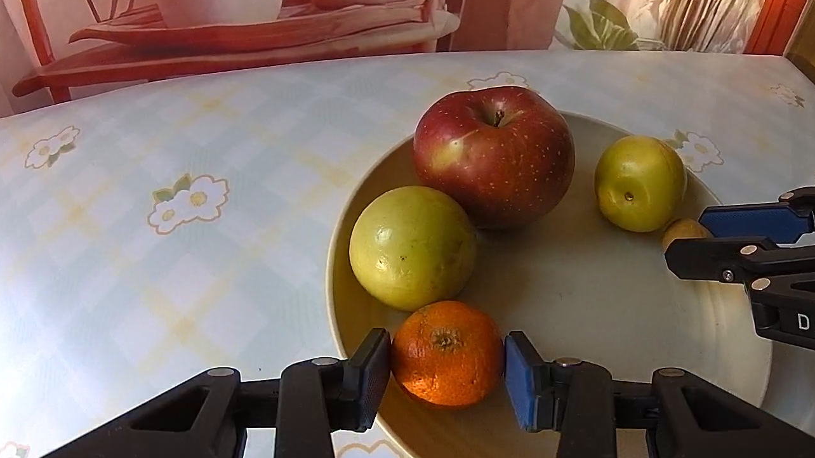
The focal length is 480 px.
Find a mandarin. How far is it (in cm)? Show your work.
Position in the image: (448, 349)
Endpoints: (429, 402), (468, 306)
Size in pixels = sqrt((468 - 429)^2 + (402 - 306)^2) = 104 px
True size ≈ 3.3 cm
Depth = focal length * true size / size in pixels = 480 * 3.3 / 104 = 15.2 cm
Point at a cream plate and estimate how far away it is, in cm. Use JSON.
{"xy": [593, 290], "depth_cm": 20.7}
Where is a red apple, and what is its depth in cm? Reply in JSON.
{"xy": [497, 149], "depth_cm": 18.1}
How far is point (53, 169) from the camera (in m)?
0.22
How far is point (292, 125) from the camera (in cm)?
26.0
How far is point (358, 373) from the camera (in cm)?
11.0
